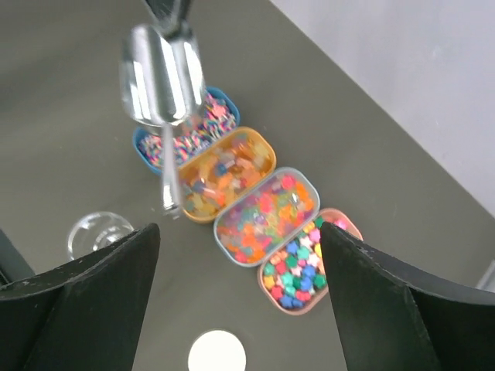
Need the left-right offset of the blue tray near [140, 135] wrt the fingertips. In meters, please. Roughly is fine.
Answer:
0.18 m left
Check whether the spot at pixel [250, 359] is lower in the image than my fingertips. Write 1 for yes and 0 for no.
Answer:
1
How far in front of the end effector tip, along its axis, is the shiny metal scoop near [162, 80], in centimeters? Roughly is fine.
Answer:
~12 cm
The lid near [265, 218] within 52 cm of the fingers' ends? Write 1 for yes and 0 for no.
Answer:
1
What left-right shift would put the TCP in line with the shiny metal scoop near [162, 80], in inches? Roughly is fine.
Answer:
2 in left
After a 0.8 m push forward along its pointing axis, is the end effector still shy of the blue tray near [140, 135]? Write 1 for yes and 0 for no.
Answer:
0
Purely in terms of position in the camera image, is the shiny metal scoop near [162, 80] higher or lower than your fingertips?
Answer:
higher
